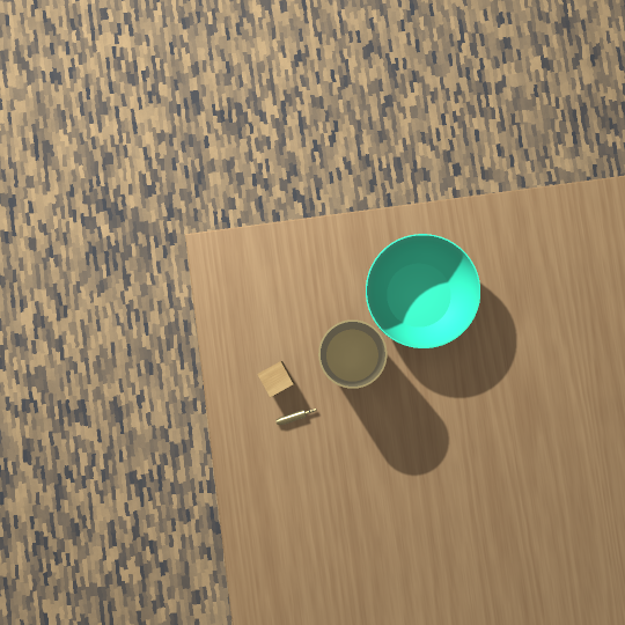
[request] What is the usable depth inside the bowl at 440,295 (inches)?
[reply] ~2.0 inches.
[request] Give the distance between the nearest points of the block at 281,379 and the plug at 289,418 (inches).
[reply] ~1.0 inches.
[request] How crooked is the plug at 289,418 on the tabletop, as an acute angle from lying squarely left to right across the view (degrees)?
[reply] ~18°.
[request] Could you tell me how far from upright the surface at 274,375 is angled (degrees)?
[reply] ~90°.
